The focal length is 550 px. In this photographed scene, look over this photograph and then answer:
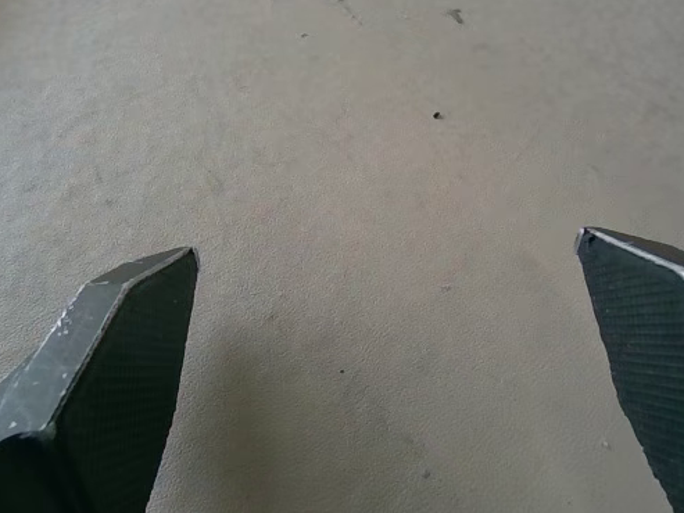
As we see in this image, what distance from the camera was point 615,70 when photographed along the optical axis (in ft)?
0.578

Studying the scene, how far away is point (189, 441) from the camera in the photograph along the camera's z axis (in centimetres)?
9.7

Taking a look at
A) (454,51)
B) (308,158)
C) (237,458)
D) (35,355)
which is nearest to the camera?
(35,355)

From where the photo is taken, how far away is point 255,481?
0.312ft

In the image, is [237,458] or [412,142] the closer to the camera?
[237,458]

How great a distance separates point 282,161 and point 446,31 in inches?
3.23

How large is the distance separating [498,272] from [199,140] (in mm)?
80

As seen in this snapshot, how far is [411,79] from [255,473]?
11.7cm

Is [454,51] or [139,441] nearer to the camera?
[139,441]

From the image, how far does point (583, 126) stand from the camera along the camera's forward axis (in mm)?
158

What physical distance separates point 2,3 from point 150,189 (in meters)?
0.091

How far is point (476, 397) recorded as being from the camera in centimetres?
10.8

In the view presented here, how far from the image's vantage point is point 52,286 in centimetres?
11.0

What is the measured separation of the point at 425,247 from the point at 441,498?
0.054m

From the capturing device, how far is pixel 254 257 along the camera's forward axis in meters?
0.121

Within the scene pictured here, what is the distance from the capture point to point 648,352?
3.18 inches

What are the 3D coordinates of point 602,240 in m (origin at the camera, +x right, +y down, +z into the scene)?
(0.045, -0.003, 0.093)

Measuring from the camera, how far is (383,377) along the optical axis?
109 mm

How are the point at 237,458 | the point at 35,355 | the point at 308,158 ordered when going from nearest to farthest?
the point at 35,355 < the point at 237,458 < the point at 308,158

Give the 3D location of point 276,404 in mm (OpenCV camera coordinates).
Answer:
(-12, 28, 103)

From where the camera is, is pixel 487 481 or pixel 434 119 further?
pixel 434 119

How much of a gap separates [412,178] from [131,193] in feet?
0.225

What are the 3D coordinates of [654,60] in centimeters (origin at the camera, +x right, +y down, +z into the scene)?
(10.7, -6.7, 18.2)
